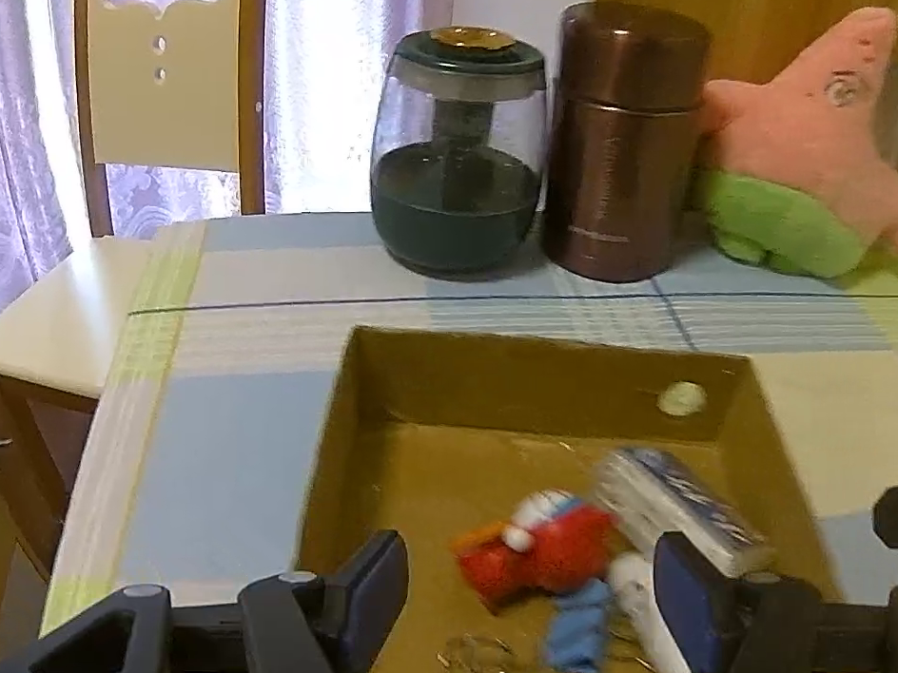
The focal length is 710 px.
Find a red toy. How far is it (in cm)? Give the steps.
Pixel: (565, 551)
Endpoints: (464, 577), (606, 536)
Size in pixels = √((606 - 464)² + (577 - 536)²) = 148 px
Physical size ≈ 6.3 cm
Depth = focal length · physical size / size in pixels = 710 · 6.3 / 148 = 30.2 cm
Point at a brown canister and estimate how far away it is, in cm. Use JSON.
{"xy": [634, 67], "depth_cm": 44.0}
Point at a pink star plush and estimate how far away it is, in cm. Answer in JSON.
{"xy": [803, 131], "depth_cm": 49.5}
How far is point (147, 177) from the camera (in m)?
1.212
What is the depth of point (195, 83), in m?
0.949
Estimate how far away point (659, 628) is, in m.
0.288
